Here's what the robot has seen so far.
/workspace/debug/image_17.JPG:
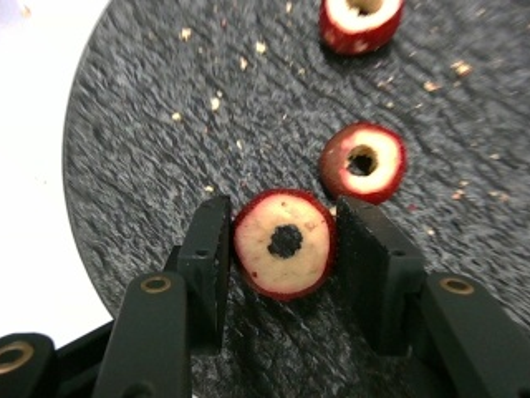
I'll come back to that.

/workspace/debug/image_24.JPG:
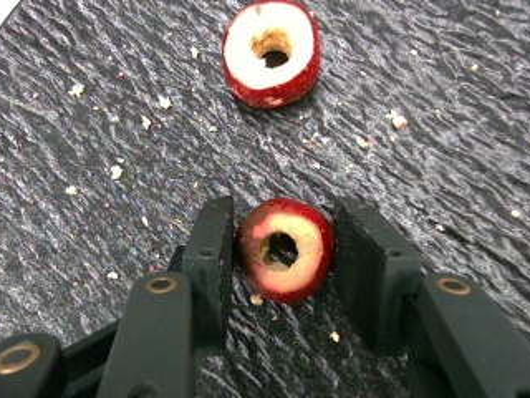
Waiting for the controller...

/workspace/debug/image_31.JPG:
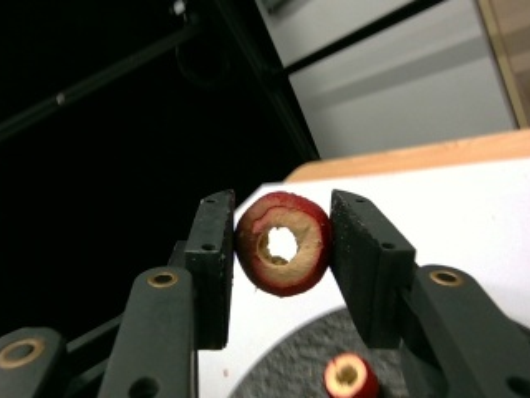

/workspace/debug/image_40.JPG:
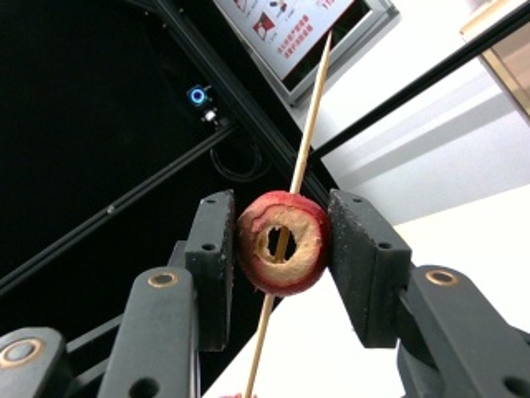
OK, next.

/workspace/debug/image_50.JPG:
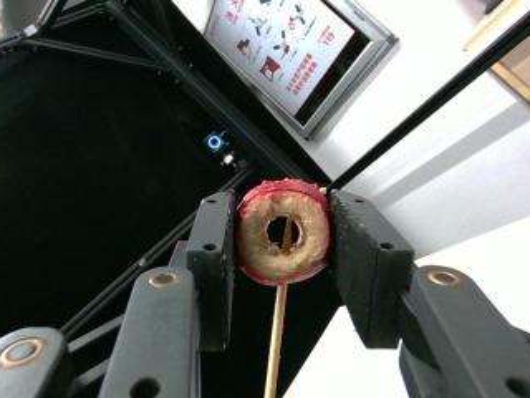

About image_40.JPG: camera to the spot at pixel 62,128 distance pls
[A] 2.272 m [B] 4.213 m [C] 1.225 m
C
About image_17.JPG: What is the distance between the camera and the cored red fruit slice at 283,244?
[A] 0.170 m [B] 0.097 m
B
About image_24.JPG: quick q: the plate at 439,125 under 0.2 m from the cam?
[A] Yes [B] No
A
